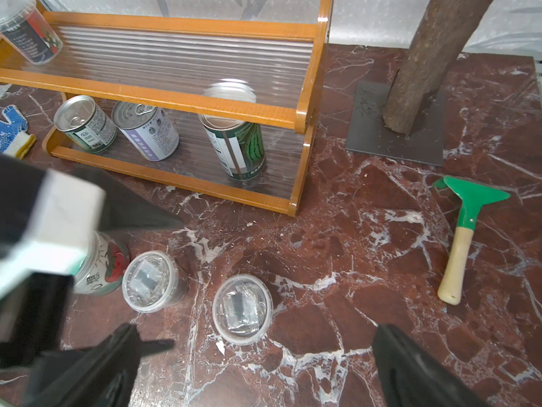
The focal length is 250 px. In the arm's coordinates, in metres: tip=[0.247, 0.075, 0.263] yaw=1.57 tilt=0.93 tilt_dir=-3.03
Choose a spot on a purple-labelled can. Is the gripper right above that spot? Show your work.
Purple-labelled can: pixel (142, 122)
Spot straight below the gripper: (287, 327)
Gap right in the picture ≈ -0.199 m
Gap up in the picture ≈ 0.254 m
Picture right, in the arm's axes = (cos(yaw), sin(yaw)) = (cos(1.57), sin(1.57)) = (0.001, 1.000)
Picture up, in the arm's axes = (-sin(yaw), cos(yaw)) = (-1.000, 0.001)
Move = gap right · picture right + gap up · picture up = -0.199 · (0.001, 1.000) + 0.254 · (-1.000, 0.001) = (-0.254, -0.199) m
Target = tip + move = (0.247, 0.075) + (-0.254, -0.199) = (-0.007, -0.124) m
Distance to move = √((-0.254)² + (-0.199)²) = 0.323 m
Lined up (within 0.02 m)? 0.323 ≥ 0.02, so no
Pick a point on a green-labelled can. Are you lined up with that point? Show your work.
Green-labelled can: pixel (235, 136)
Spot straight below the gripper: (287, 327)
Gap right in the picture ≈ -0.048 m
Gap up in the picture ≈ 0.195 m
Picture right, in the arm's axes = (cos(yaw), sin(yaw)) = (cos(1.57), sin(1.57)) = (0.001, 1.000)
Picture up, in the arm's axes = (-sin(yaw), cos(yaw)) = (-1.000, 0.001)
Move = gap right · picture right + gap up · picture up = -0.048 · (0.001, 1.000) + 0.195 · (-1.000, 0.001) = (-0.195, -0.048) m
Target = tip + move = (0.247, 0.075) + (-0.195, -0.048) = (0.052, 0.027) m
Distance to move = √((-0.195)² + (-0.048)²) = 0.201 m
Lined up (within 0.02 m)? 0.201 ≥ 0.02, so no
